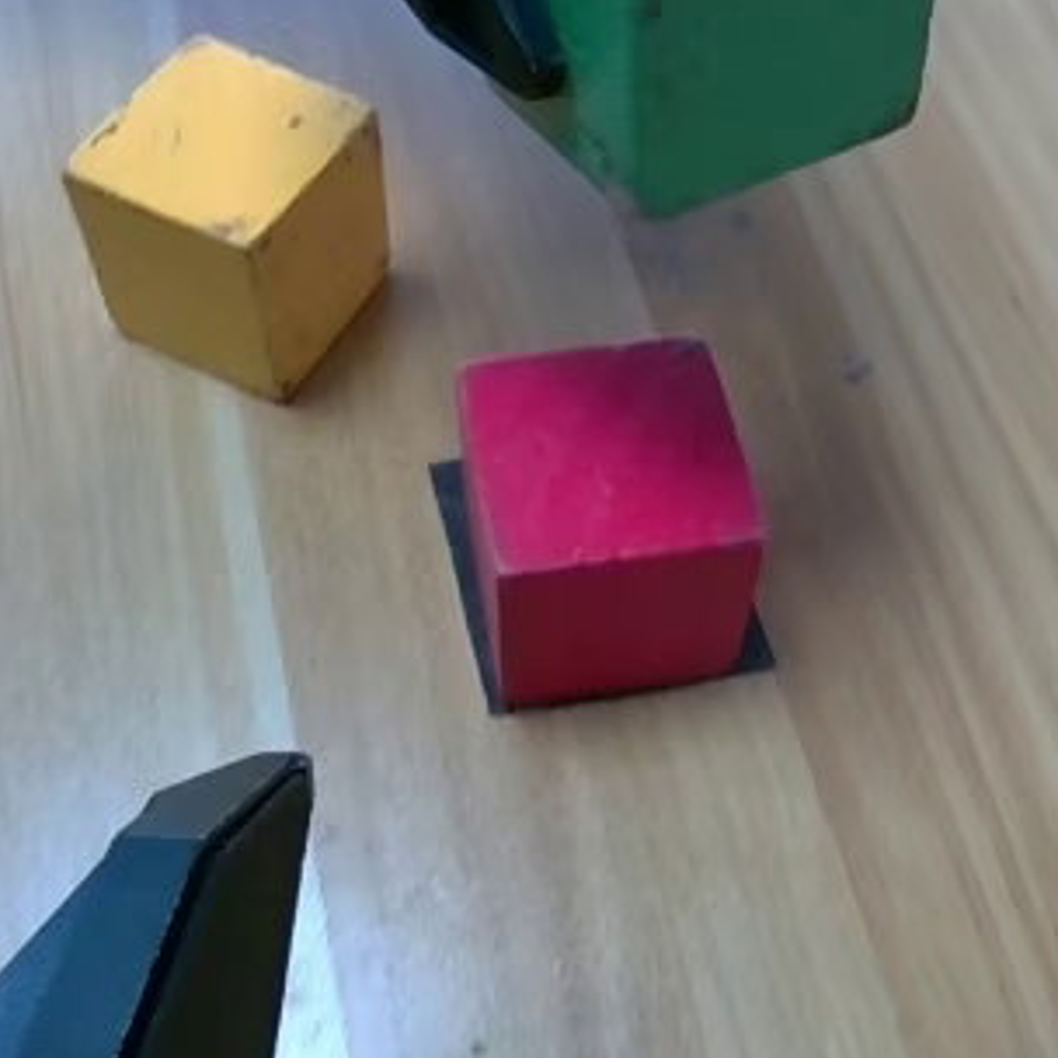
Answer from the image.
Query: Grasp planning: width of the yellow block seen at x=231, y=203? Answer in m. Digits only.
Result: 0.058
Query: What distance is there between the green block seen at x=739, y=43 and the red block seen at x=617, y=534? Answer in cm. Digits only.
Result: 6.9
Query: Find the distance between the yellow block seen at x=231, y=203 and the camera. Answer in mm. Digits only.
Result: 224
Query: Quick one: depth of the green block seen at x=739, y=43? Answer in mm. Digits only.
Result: 142
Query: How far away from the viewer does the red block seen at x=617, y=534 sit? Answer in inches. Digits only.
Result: 7.7
